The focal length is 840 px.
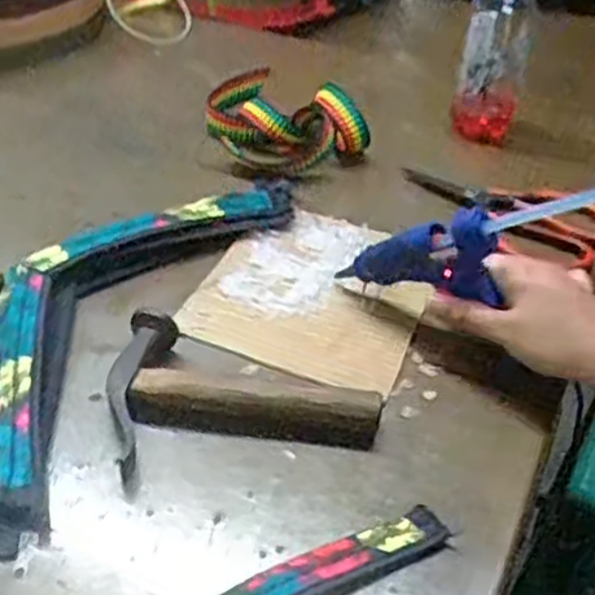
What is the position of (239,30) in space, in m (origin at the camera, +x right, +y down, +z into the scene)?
(-0.065, -0.291, 0.950)

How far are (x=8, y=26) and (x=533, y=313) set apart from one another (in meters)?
0.565

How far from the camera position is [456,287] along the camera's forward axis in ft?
1.828

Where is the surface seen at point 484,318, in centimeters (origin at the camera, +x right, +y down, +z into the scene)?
(11.7, 1.4, 54.7)

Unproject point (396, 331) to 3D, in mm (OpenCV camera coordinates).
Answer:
(68, 24, 592)

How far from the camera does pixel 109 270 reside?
1.986ft

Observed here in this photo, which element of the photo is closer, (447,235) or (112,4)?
(447,235)

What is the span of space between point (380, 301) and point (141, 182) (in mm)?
254

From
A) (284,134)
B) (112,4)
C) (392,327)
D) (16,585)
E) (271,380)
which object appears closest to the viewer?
(16,585)

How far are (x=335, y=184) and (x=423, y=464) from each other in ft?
0.971

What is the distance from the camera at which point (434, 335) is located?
57.8 cm

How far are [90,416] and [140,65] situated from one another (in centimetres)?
47.5

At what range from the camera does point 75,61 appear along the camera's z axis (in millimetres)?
807

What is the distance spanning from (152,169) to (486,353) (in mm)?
344

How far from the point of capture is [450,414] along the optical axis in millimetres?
543

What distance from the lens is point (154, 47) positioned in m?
0.916

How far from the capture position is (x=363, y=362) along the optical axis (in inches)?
22.44

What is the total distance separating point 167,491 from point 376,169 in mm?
370

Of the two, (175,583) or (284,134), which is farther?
(284,134)

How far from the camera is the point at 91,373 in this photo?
545mm

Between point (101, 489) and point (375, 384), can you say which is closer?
point (101, 489)

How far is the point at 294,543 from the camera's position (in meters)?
0.454

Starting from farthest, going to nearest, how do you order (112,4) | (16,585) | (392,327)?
1. (112,4)
2. (392,327)
3. (16,585)
